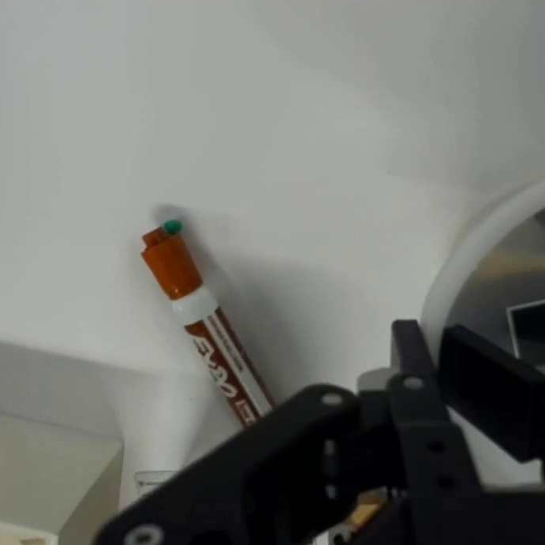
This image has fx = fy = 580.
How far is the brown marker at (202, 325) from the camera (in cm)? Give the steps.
Actual size ~ 1.7 cm
Endpoints: (186, 334), (224, 314)
Apparent size = sqrt((224 - 186)**2 + (334 - 314)**2) = 43 px
Distance = focal length * actual size / apparent size = 580 * 1.7 / 43 = 22.9 cm
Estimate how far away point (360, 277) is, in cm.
24.5
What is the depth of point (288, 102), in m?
0.22
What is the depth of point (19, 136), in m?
0.23
